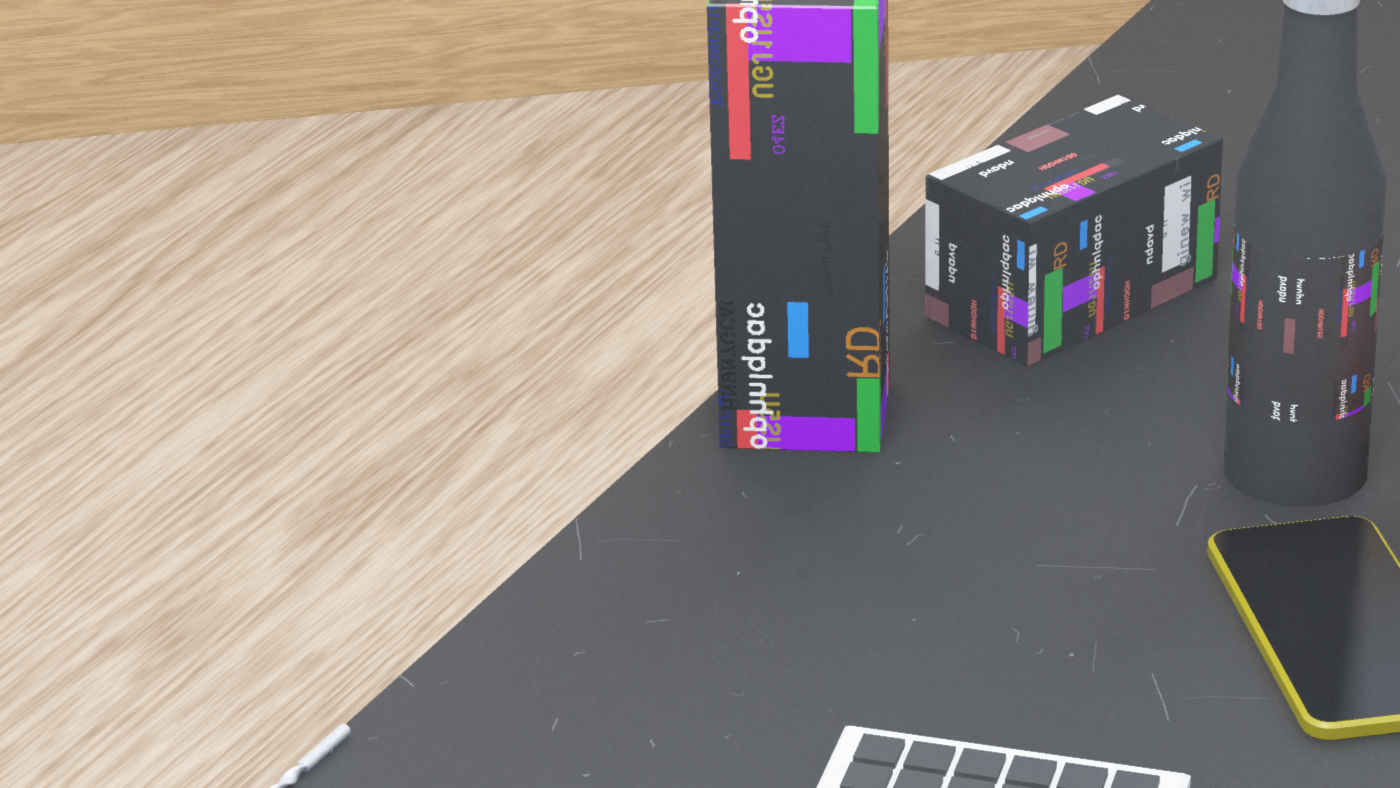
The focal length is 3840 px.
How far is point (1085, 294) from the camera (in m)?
1.704
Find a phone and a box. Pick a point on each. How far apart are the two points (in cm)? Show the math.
Phone: pixel (1321, 618), depth ≈ 149.5 cm
Box: pixel (1072, 228), depth ≈ 168.2 cm
Gap across the image ≈ 17.8 cm
Depth gap = 168.2 − 149.5 = 18.7 cm
Distance = √(gap across the image² + depth gap²) = √(17.8² + 18.7²) = 25.8 cm
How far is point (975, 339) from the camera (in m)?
1.717
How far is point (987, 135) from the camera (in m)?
3.932
